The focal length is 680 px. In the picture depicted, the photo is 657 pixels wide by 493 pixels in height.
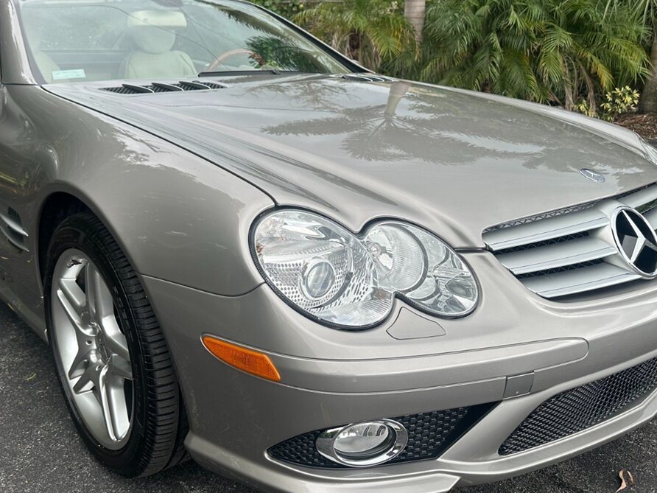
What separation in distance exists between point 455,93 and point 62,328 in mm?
1646

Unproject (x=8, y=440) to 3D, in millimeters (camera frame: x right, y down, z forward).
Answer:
(-974, 589, 2038)

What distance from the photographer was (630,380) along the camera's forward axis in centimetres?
167

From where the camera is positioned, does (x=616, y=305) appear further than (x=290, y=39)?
No

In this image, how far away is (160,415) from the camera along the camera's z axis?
1.58m

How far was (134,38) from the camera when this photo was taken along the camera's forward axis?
2616 mm

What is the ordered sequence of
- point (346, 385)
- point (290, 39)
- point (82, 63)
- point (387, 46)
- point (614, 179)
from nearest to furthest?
point (346, 385)
point (614, 179)
point (82, 63)
point (290, 39)
point (387, 46)

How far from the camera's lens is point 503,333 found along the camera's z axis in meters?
1.38

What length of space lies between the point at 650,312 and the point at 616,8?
688cm

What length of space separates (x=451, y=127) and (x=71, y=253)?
1.14 meters

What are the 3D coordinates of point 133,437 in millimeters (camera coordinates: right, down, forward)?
(-485, 474, 1677)

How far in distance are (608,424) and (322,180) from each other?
2.93 feet

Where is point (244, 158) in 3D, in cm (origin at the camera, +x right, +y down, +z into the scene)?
(-20, -21, 161)

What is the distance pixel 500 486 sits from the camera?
1.86m

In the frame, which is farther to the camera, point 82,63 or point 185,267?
point 82,63

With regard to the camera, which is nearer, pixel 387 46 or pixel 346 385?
pixel 346 385

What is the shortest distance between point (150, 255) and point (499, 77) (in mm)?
6718

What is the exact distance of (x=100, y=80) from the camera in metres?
2.33

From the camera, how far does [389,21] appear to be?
811 cm

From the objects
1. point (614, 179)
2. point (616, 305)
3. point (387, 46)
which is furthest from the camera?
point (387, 46)

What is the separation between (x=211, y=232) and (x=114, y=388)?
0.67m

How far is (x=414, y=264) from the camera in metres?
1.42

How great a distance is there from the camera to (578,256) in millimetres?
1576
